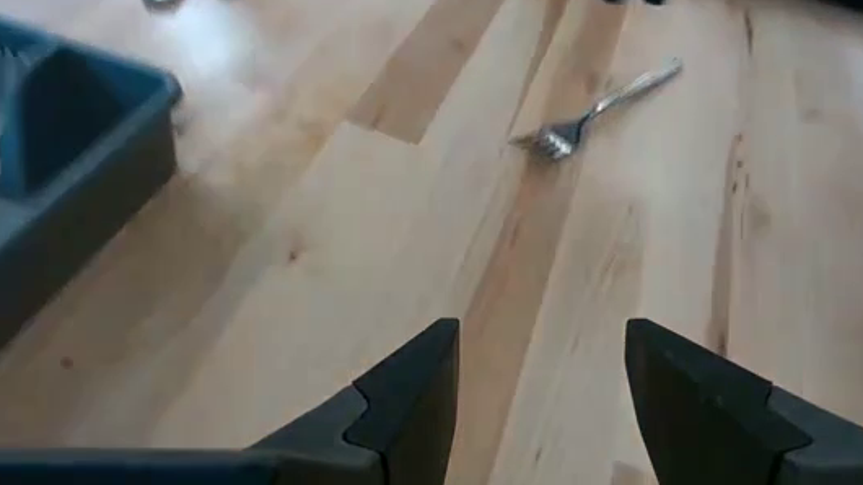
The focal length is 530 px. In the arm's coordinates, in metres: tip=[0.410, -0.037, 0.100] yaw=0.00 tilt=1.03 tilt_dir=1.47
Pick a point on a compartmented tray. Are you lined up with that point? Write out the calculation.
Compartmented tray: at (31, 238)
Spot straight below the gripper: (477, 479)
Offset right in the picture ≈ -0.160 m
Offset up in the picture ≈ 0.061 m
Picture right, in the arm's axes = (cos(yaw), sin(yaw)) = (cos(0.00), sin(0.00)) = (1.000, 0.000)
Picture up, in the arm's axes = (-sin(yaw), cos(yaw)) = (0.000, 1.000)
Move = offset right × picture right + offset up × picture up = -0.160 × (1.000, 0.000) + 0.061 × (0.000, 1.000) = (-0.160, 0.061) m
Goal = tip + move = (0.410, -0.037) + (-0.160, 0.061) = (0.250, 0.024) m
Distance to move = √((-0.160)² + 0.061²) = 0.171 m
Lined up (within 0.02 m)? 0.171 ≥ 0.02, so no
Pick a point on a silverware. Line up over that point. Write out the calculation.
Silverware: at (557, 139)
Spot straight below the gripper: (477, 479)
Offset right in the picture ≈ 0.042 m
Offset up in the picture ≈ 0.185 m
Picture right, in the arm's axes = (cos(yaw), sin(yaw)) = (cos(0.00), sin(0.00)) = (1.000, 0.000)
Picture up, in the arm's axes = (-sin(yaw), cos(yaw)) = (0.000, 1.000)
Move = offset right × picture right + offset up × picture up = 0.042 × (1.000, 0.000) + 0.185 × (0.000, 1.000) = (0.042, 0.185) m
Goal = tip + move = (0.410, -0.037) + (0.042, 0.185) = (0.452, 0.148) m
Distance to move = √(0.042² + 0.185²) = 0.190 m
Lined up before moving (within 0.02 m)? 0.190 ≥ 0.02, so no
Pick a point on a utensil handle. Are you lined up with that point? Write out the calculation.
Utensil handle: at (658, 77)
Spot straight below the gripper: (477, 479)
Offset right in the picture ≈ 0.118 m
Offset up in the picture ≈ 0.259 m
Picture right, in the arm's axes = (cos(yaw), sin(yaw)) = (cos(0.00), sin(0.00)) = (1.000, 0.000)
Picture up, in the arm's axes = (-sin(yaw), cos(yaw)) = (0.000, 1.000)
Move = offset right × picture right + offset up × picture up = 0.118 × (1.000, 0.000) + 0.259 × (0.000, 1.000) = (0.118, 0.259) m
Goal = tip + move = (0.410, -0.037) + (0.118, 0.259) = (0.528, 0.222) m
Distance to move = √(0.118² + 0.259²) = 0.285 m
Lined up (within 0.02 m)? 0.285 ≥ 0.02, so no
